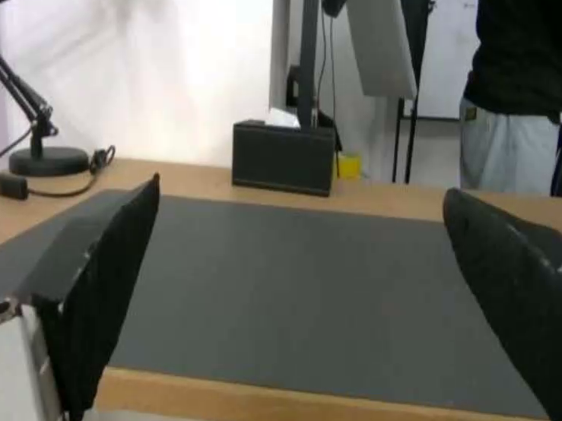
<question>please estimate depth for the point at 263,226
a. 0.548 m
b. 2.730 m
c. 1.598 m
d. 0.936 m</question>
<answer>a. 0.548 m</answer>
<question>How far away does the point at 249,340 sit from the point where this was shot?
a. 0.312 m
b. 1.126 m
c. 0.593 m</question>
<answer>a. 0.312 m</answer>
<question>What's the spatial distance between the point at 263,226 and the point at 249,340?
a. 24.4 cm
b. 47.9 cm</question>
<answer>a. 24.4 cm</answer>
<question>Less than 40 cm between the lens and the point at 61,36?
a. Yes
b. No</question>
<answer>b. No</answer>
